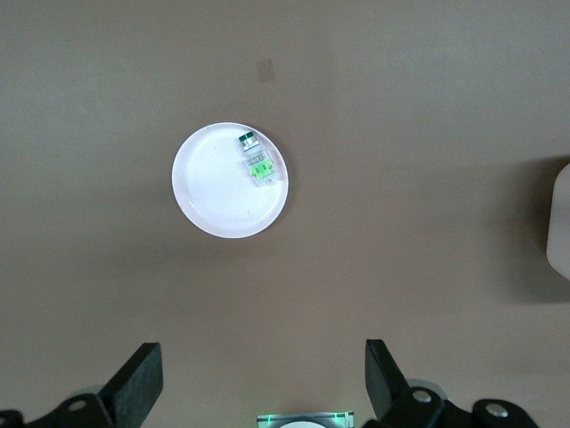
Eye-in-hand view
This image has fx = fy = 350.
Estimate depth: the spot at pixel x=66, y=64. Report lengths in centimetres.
about 52.1 centimeters
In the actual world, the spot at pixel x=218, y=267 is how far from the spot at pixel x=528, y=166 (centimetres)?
about 53.1 centimeters
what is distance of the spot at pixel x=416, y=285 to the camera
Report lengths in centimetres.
about 60.1 centimeters
